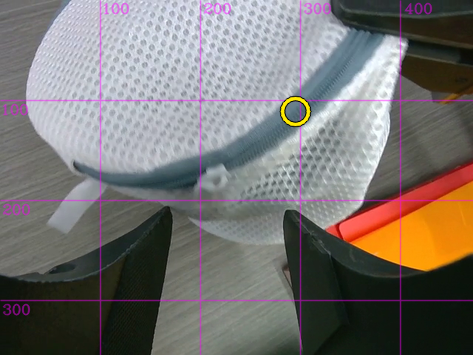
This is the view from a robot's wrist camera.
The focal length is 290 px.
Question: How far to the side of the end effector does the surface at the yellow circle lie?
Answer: It comes to 2.4 cm to the right.

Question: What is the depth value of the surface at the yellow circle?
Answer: Depth: 10.4 cm.

